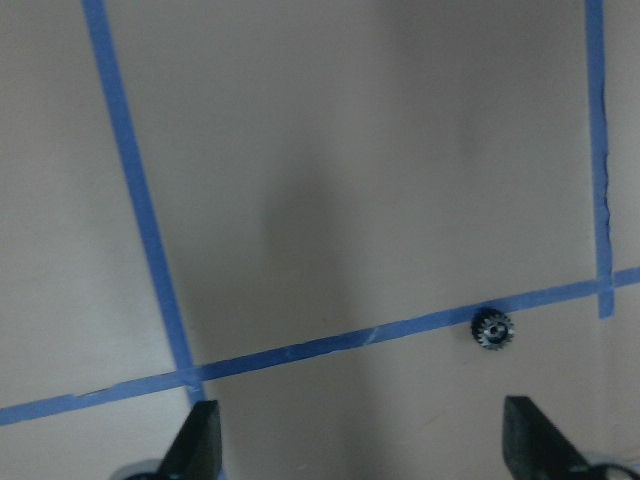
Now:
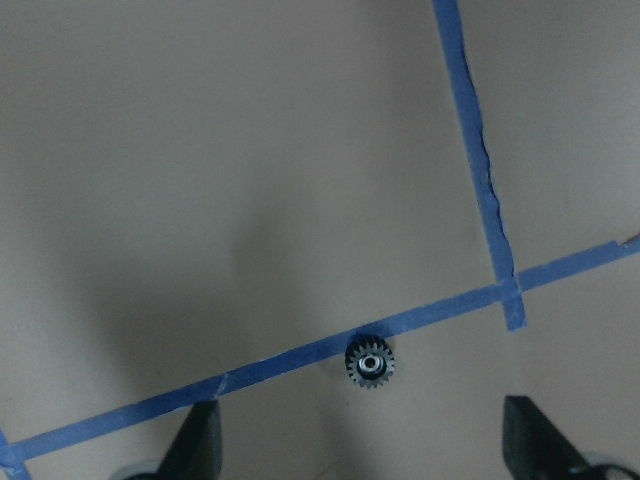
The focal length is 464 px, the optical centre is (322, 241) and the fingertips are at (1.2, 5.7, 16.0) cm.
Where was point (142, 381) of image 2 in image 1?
[309, 325]
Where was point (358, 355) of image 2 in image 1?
[488, 322]
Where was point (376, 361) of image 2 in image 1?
[499, 329]
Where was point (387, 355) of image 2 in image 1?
[509, 325]
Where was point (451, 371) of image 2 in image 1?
[551, 345]
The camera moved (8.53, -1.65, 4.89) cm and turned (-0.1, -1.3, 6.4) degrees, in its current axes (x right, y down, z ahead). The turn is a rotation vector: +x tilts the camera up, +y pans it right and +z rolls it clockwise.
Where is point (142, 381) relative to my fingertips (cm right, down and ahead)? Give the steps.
Match in image 1: (309, 325)
Lens distortion: small
Corrected for the turn = (309, 325) rotated by (0.1, 1.3, -6.4) degrees = (329, 324)
Parallax in x = 329 - 142 = 187 px
Pixels from centre = 329 - 322 = 7 px
Depth = (focal length * move right - pixels from centre * move ahead) / parallax = (464 * 8.53 - 7 * 4.89) / 187 = (3957.92 - 34.23) / 187 = 3923.69 / 187 = 21.0 cm
Right of the camera = (x - centre x) * depth / focal length = (142 - 322) * 21.0 / 464 = -8.1 cm
Down from the camera = (y - centre y) * depth / focal length = (381 - 241) * 21.0 / 464 = 6.3 cm
From the fingertips = (right, down, depth) - fingertips = (-8.1, 6.3, 21.0) - (1.2, 5.7, 16.0) = (-9.3, 0.6, 5.0) cm
Between the fingers? no
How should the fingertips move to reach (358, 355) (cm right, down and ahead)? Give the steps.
Match in image 1: (488, 322)
Lens distortion: small
Corrected for the turn = (488, 322) rotated by (0.1, 1.3, -6.4) degrees = (508, 302)
Parallax in x = 508 - 358 = 150 px
Pixels from centre = 508 - 322 = 186 px
Depth = (focal length * move right - pixels from centre * move ahead) / parallax = (464 * 8.53 - 186 * 4.89) / 150 = (3957.92 - 909.54) / 150 = 3048.38 / 150 = 20.3 cm
Right of the camera = (x - centre x) * depth / focal length = (358 - 322) * 20.3 / 464 = 1.6 cm
Down from the camera = (y - centre y) * depth / focal length = (355 - 241) * 20.3 / 464 = 5.0 cm
From the fingertips = (right, down, depth) - fingertips = (1.6, 5.0, 20.3) - (1.2, 5.7, 16.0) = (0.4, -0.7, 4.3) cm
Between the fingers? no
